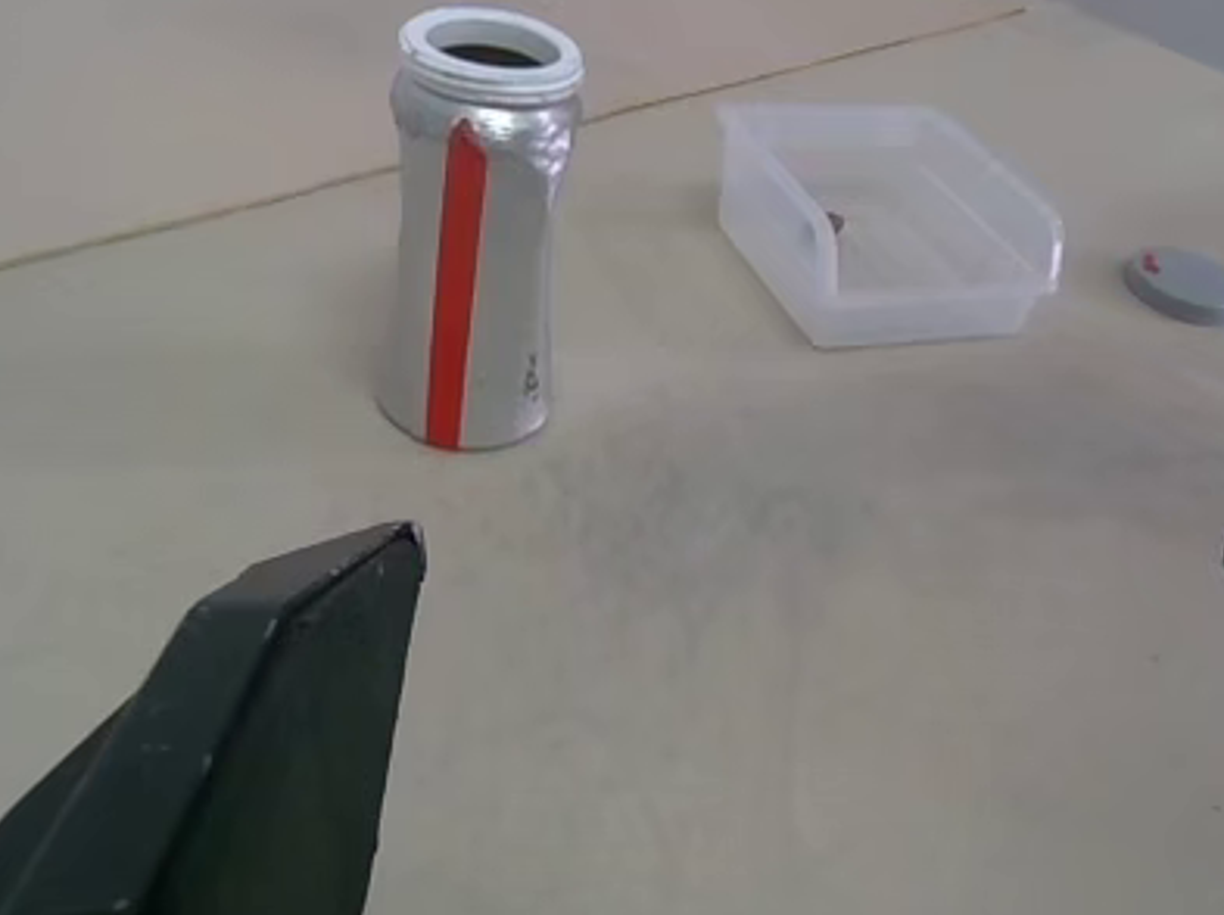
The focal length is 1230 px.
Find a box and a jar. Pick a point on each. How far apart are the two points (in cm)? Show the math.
Box: pixel (892, 225), depth ≈ 49.3 cm
Jar: pixel (474, 228), depth ≈ 30.3 cm
Gap in the image plane ≈ 14.0 cm
Depth gap = 49.3 − 30.3 = 19.0 cm
Distance = √(gap in the image plane² + depth gap²) = √(14.0² + 19.0²) = 23.6 cm
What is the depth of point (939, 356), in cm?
42.4
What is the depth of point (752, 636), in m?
0.301
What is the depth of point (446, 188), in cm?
29.7
